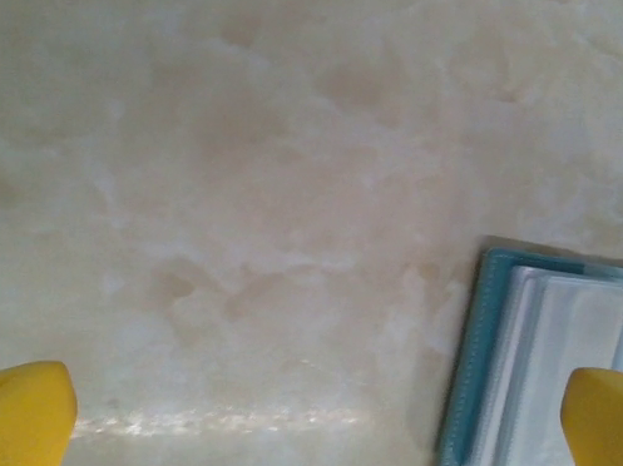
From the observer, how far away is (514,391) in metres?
0.206

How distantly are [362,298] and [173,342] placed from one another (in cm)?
6.8

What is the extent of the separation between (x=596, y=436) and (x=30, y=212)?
0.142m

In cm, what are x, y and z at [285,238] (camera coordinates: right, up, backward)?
(-0.9, -0.2, -16.7)

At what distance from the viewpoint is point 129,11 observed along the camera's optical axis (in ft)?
0.447

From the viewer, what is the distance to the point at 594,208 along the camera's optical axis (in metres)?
0.224

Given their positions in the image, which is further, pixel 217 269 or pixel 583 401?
pixel 217 269

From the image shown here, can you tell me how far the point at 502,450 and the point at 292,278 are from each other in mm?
120

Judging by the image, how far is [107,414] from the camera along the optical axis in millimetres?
154

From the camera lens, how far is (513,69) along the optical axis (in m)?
0.192

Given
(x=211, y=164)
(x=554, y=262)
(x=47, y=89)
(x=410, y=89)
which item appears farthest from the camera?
(x=554, y=262)

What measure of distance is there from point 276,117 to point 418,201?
0.208 ft

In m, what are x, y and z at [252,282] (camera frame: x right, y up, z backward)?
(-0.020, -0.016, -0.165)

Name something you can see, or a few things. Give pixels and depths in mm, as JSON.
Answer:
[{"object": "card holder", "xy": [527, 388], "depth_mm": 208}]

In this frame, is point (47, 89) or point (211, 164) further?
point (211, 164)

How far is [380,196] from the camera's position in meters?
0.178

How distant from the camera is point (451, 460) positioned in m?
0.206

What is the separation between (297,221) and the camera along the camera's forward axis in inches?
6.59
